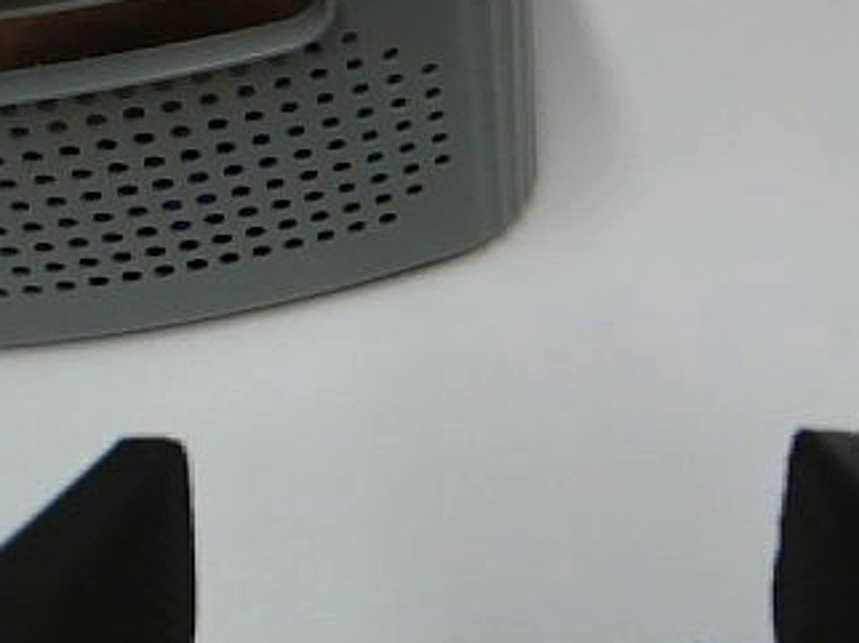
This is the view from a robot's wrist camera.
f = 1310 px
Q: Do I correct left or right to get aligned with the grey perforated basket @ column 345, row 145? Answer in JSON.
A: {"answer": "left"}
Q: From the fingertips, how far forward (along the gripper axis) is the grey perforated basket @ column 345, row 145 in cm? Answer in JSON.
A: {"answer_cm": 27.0}
